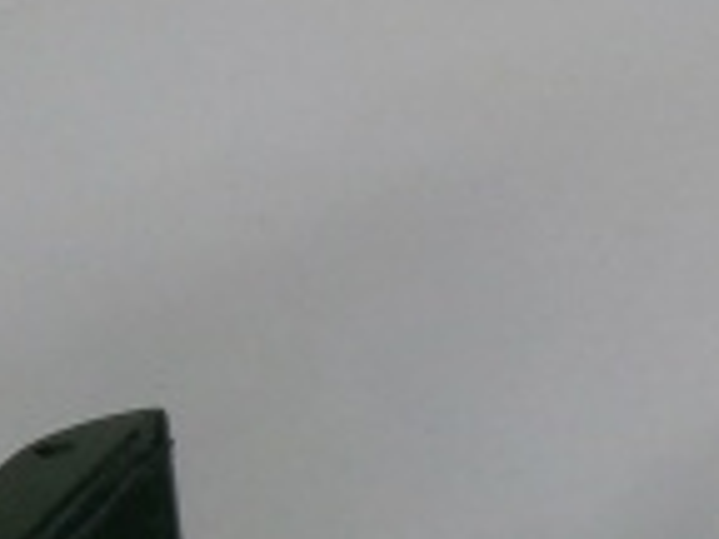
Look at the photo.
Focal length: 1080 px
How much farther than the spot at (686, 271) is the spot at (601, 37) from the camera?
The spot at (601, 37) is 40 mm farther back.
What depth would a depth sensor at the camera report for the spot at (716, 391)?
Roughly 158 mm.
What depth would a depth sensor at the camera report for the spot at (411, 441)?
154 mm.
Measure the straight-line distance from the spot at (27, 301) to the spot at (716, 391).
Around 105 mm, point to point.
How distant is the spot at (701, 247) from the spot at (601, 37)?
My estimate is 56 mm.
